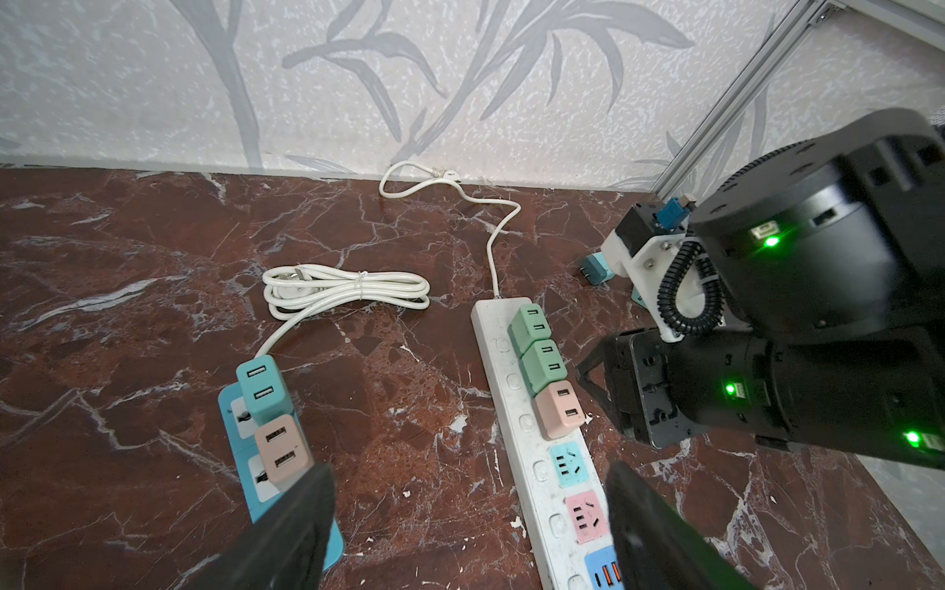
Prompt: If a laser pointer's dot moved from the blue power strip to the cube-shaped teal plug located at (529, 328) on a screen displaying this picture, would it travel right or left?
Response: right

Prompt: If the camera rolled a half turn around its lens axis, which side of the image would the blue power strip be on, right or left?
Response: right

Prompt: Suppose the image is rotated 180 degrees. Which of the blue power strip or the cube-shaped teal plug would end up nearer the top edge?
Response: the blue power strip

